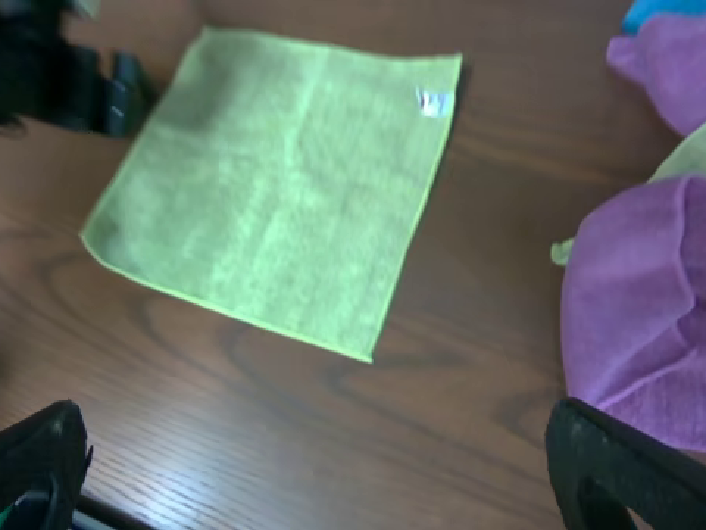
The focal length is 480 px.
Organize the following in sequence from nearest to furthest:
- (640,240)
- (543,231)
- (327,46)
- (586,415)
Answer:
1. (586,415)
2. (640,240)
3. (543,231)
4. (327,46)

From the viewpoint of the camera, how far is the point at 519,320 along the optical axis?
399mm

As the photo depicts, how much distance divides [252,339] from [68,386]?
0.574 ft

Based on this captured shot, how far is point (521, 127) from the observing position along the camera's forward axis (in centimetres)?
46.0

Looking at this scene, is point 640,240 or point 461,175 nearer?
point 640,240

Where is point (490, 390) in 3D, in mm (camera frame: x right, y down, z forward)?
(106, 98, 382)

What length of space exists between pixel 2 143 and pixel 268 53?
1.052 ft

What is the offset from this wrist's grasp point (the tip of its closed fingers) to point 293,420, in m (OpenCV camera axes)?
(-0.040, 0.091, 0.290)

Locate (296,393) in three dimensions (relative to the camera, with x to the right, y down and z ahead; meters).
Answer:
(-0.047, 0.106, 0.392)

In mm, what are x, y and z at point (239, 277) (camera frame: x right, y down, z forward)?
(-105, 11, 429)

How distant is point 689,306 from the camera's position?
1.168ft

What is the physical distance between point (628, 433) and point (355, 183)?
38.9cm

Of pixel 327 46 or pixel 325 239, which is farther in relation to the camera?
pixel 327 46

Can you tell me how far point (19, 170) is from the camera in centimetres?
49.1

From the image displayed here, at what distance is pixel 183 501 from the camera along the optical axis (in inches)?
14.57

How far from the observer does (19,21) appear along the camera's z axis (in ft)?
0.983

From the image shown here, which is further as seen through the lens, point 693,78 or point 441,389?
point 693,78

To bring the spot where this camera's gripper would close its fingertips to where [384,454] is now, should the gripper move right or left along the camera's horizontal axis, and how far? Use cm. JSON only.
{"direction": "right", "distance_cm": 3.3}

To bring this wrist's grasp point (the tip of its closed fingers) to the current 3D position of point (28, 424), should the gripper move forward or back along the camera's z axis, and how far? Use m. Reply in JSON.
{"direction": "back", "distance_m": 0.019}

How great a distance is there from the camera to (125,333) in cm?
42.0

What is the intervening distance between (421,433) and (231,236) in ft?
0.786

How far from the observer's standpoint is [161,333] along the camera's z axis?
1.370 ft

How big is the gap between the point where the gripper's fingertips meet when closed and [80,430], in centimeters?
4.5

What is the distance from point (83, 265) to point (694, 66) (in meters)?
0.579

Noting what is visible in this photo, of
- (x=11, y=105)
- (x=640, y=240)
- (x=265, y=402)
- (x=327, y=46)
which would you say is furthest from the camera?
(x=327, y=46)

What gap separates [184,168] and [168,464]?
11.04 inches

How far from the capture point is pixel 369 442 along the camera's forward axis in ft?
1.231
